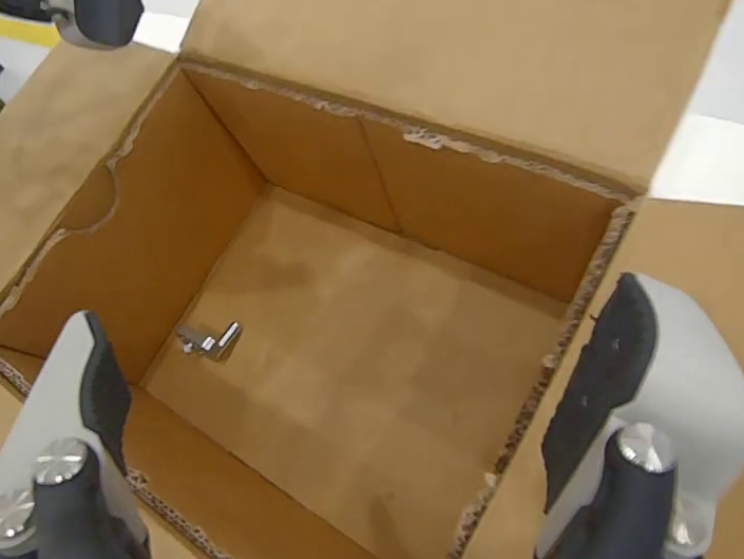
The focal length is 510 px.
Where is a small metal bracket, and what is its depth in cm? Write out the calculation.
Position in the image: (215, 348)
Opposite edges: (181, 343), (236, 340)
Size in pixels = √((236 − 181)² + (343 − 340)²) = 55 px
True size ≈ 4.6 cm
Distance = focal length × true size / size in pixels = 510 × 4.6 / 55 = 42.7 cm
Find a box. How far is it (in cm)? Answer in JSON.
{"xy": [394, 154], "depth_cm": 30.6}
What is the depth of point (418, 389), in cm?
37.0
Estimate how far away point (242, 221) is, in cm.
46.7
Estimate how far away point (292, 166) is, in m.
0.410
